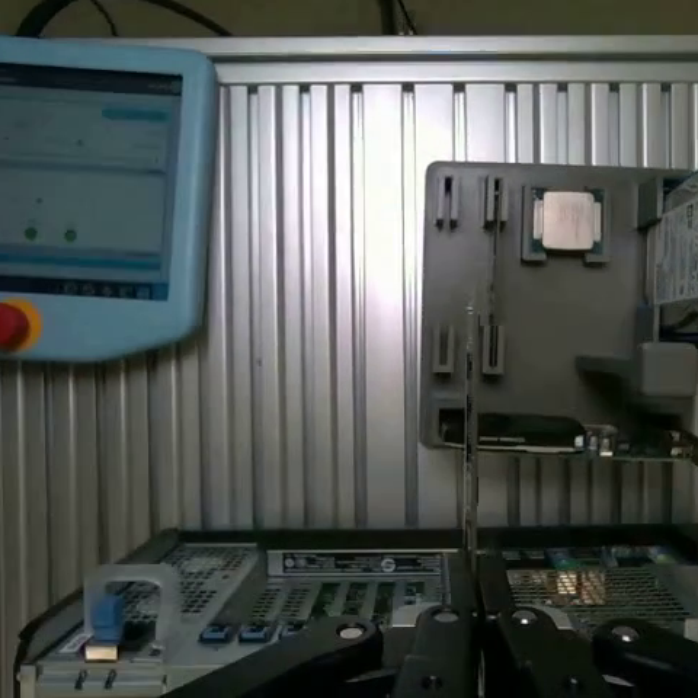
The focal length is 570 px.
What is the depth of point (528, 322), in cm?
43.5
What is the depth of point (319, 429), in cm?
44.2
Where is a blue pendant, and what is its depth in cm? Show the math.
Pixel: (79, 191)
Edge pixels: (90, 41), (90, 361)
Size in the image = 361 - 41 = 320 px
True size ≈ 22.9 cm
Depth = focal length × true size / size in the image = 570 × 22.9 / 320 = 40.8 cm
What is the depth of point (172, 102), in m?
0.406
